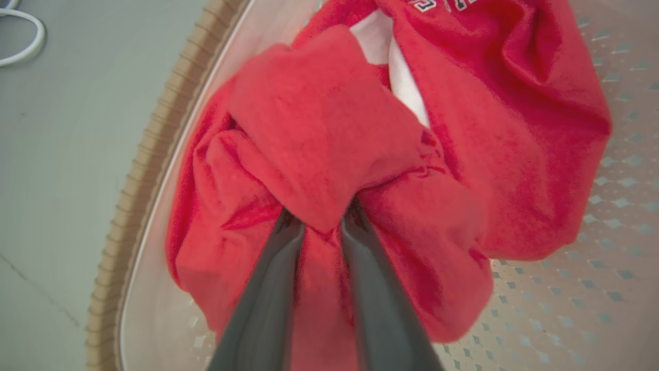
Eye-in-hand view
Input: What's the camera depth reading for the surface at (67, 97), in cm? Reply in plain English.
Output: About 29 centimeters.
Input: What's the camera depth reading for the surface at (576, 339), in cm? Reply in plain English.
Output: About 12 centimeters.
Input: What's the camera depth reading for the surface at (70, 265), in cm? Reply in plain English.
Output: About 29 centimeters.
